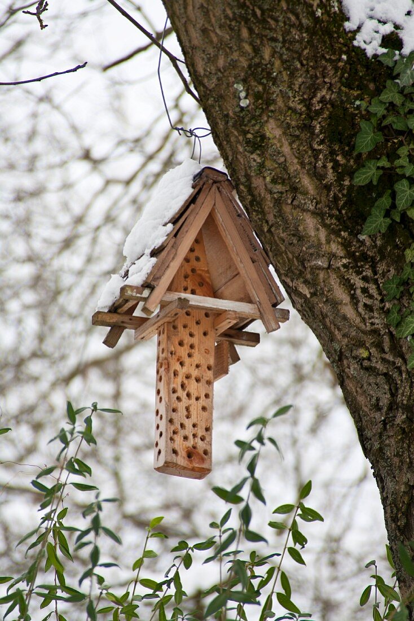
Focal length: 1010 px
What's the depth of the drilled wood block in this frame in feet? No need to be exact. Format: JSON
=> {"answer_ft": 4}
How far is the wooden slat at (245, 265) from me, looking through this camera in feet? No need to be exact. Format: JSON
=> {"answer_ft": 4}
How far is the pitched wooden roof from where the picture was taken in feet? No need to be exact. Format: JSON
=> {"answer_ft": 4}
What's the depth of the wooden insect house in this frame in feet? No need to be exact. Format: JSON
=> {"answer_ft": 4}
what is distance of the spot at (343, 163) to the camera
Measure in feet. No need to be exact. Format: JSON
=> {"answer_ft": 3}
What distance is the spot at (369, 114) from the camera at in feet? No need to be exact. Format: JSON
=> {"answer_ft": 3}
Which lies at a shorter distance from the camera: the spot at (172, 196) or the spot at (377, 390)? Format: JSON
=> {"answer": "spot at (377, 390)"}
